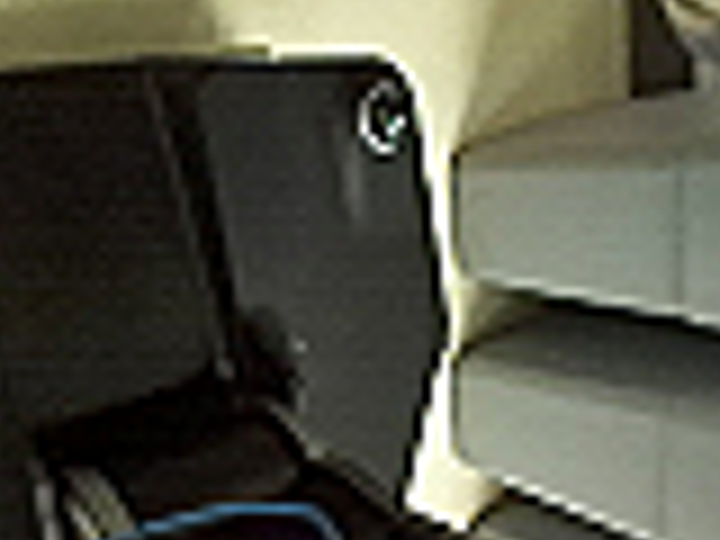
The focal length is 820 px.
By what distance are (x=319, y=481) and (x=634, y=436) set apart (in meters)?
0.695

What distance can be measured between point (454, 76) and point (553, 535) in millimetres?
720

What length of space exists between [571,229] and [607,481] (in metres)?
0.336

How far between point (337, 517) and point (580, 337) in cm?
89.9

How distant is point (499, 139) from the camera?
1.292 metres

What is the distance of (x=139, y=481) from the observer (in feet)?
1.550

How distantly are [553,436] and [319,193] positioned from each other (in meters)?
0.654

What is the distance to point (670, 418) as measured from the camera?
1.053m

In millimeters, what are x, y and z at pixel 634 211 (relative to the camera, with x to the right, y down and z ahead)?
(319, -67, 1062)

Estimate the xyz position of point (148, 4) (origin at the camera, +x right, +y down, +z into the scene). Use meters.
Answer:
(-0.229, -0.288, 0.879)

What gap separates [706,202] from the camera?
39.38 inches

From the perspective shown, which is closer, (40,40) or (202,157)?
(202,157)

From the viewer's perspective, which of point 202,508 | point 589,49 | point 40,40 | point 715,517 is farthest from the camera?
point 589,49

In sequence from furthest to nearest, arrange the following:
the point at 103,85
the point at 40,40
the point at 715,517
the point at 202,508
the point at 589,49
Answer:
the point at 589,49 > the point at 715,517 > the point at 40,40 > the point at 103,85 > the point at 202,508

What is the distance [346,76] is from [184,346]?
261 mm

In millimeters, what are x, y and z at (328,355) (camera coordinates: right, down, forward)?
(-28, 72, 688)

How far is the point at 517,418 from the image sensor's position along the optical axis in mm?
1226

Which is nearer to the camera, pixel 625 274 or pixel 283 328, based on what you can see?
pixel 283 328

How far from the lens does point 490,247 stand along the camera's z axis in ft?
4.066

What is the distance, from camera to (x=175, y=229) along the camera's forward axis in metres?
0.622

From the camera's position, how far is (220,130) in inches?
24.24

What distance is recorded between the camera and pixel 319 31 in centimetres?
105.1
